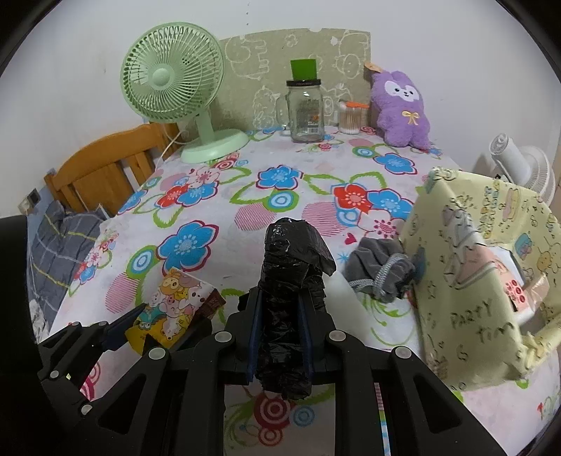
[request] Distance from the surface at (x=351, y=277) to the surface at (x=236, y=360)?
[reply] Approx. 13.0 cm.
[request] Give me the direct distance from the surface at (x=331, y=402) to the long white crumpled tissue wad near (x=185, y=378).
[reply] No long white crumpled tissue wad in view.
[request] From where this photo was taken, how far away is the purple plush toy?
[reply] Approx. 34.9 cm.
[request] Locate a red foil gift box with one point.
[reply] Not visible.
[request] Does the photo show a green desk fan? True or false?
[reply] True.
